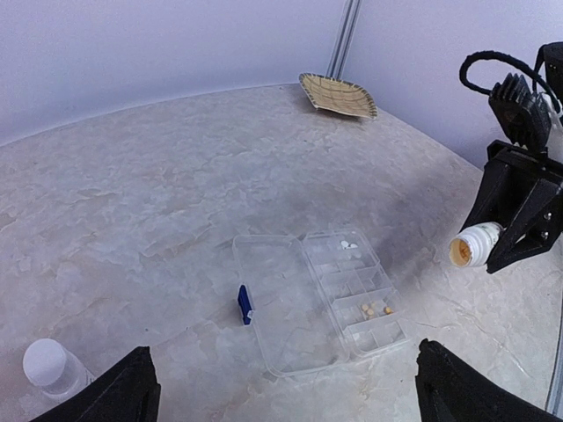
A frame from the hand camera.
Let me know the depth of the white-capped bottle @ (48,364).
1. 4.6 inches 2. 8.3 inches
1
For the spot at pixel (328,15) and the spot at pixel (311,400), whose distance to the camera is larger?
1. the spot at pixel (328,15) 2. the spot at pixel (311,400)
1
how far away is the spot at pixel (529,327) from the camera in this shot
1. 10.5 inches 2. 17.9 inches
1
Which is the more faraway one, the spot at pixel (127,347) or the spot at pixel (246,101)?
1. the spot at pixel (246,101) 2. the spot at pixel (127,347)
1
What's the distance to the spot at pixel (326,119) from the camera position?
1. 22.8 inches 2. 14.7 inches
1
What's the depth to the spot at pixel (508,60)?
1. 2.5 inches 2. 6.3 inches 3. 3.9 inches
2
